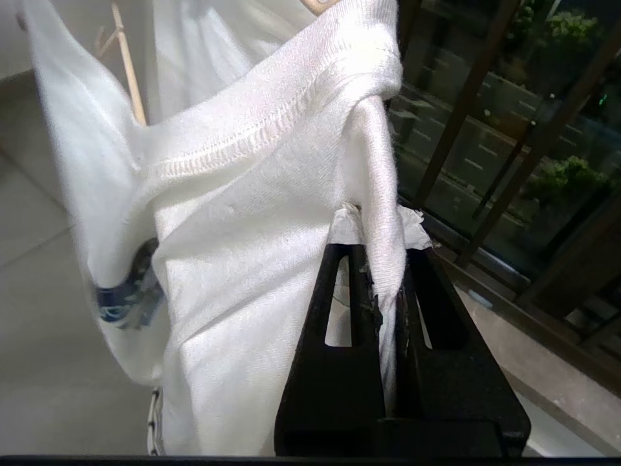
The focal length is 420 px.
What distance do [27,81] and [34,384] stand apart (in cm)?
108.7

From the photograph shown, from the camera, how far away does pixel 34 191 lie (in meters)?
1.221

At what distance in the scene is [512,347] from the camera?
2.419 ft

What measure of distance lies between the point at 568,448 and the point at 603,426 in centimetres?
17.3

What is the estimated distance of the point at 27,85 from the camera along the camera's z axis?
1492mm

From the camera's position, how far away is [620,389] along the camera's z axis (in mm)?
688

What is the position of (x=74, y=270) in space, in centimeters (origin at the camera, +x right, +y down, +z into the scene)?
(-58.3, 9.4, 107.6)

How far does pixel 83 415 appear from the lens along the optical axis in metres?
0.881

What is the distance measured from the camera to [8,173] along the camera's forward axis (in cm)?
125.3

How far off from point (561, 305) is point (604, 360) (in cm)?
11.4

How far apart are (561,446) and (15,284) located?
4.175ft

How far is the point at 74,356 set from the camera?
3.121ft

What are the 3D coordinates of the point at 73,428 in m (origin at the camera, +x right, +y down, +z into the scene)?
(-0.471, 0.391, 0.863)

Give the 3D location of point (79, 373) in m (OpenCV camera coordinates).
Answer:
(-0.493, 0.303, 0.929)

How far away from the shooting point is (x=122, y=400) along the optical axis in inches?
35.63

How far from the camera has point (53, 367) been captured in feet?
3.056
